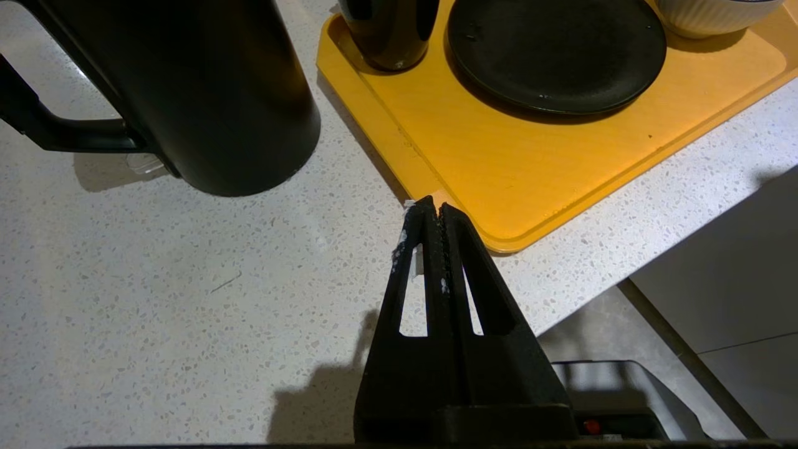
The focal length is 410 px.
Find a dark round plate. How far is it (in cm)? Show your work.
Pixel: (563, 57)
Edge pixels: (452, 57), (664, 57)
Size in the image = 664 - 452 = 212 px
Physical size ≈ 20.2 cm
Depth = focal length * physical size / size in the image = 410 * 20.2 / 212 = 39.1 cm
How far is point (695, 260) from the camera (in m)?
0.875
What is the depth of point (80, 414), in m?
0.277
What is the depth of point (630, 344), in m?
1.130
